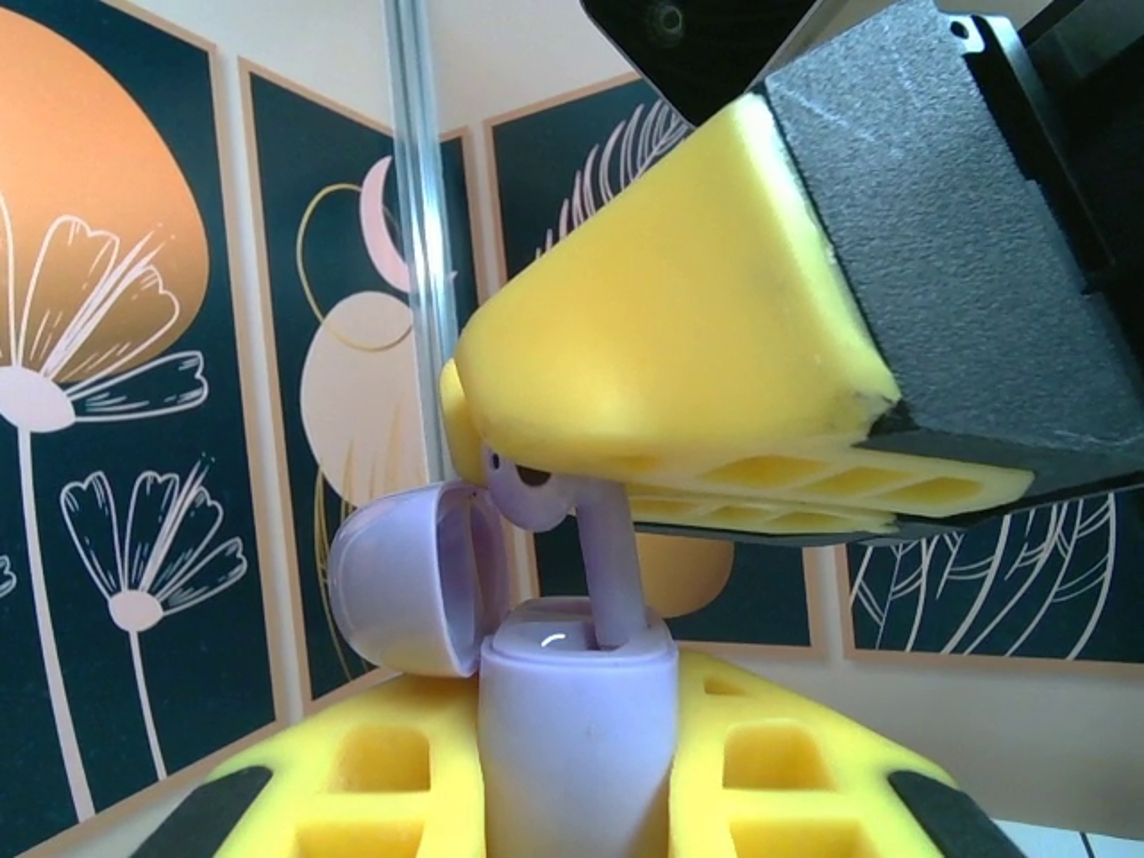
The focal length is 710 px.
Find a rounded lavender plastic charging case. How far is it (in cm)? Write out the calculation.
Pixel: (419, 562)
Endpoints: (419, 488), (419, 672)
Span in pixels = 672 − 488 = 184 px
Actual span ≈ 2.3 cm
Distance from the camera = focal length × actual span ÷ span in pixels = 710 × 2.3 ÷ 184 = 8.9 cm
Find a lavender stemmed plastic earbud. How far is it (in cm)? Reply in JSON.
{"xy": [533, 499], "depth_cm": 7.8}
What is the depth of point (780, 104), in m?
0.063
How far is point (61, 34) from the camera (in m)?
0.522
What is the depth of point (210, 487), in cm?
60.2
